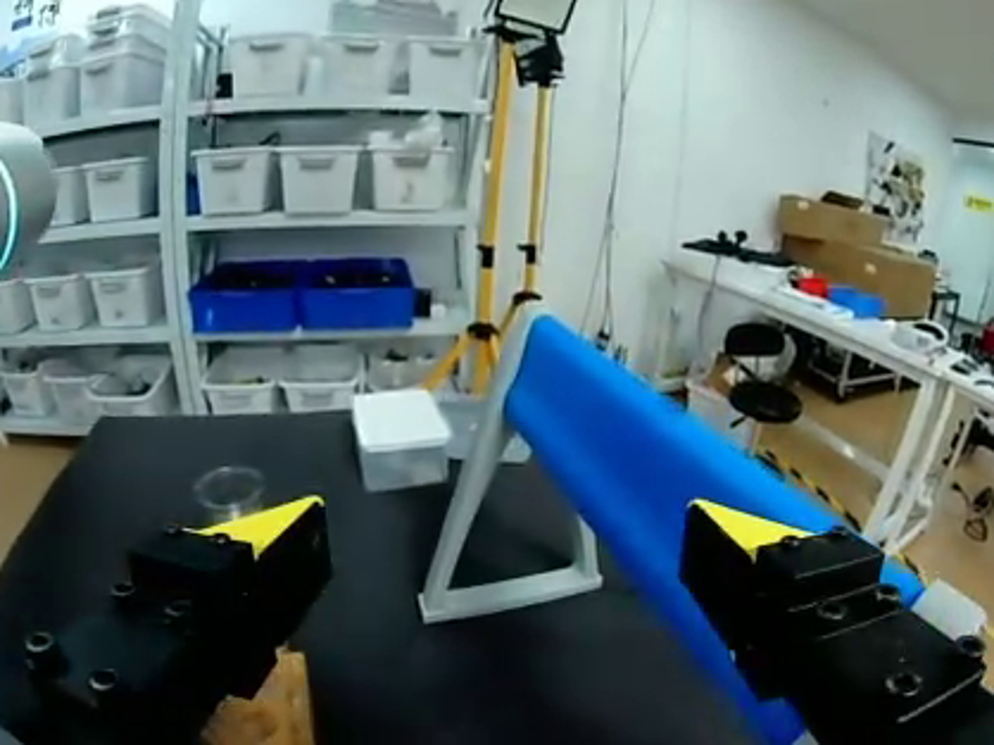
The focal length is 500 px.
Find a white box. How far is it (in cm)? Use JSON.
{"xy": [400, 427], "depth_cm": 56.6}
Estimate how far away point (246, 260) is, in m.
2.092
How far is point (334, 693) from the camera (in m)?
0.285
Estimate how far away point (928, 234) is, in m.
3.636
